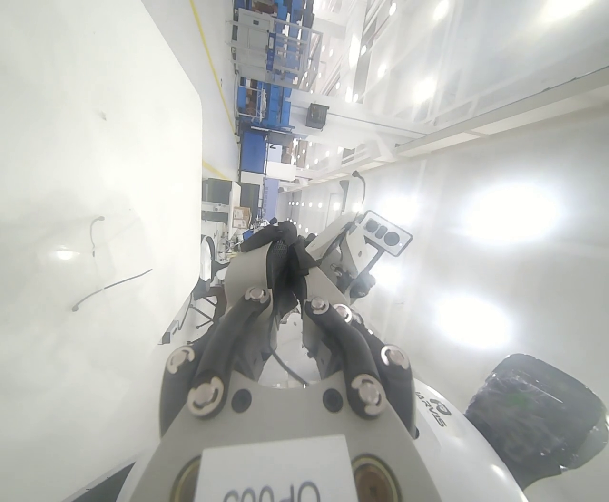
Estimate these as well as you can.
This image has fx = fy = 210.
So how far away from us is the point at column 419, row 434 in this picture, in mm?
~358 mm

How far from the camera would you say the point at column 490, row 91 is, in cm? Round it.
~317 cm

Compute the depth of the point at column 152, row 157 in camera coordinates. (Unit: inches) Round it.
~15 in

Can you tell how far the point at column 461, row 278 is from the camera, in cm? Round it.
~370 cm

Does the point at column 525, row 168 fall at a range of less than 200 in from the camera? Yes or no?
yes

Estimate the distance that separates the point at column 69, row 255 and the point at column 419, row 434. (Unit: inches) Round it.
~22 in

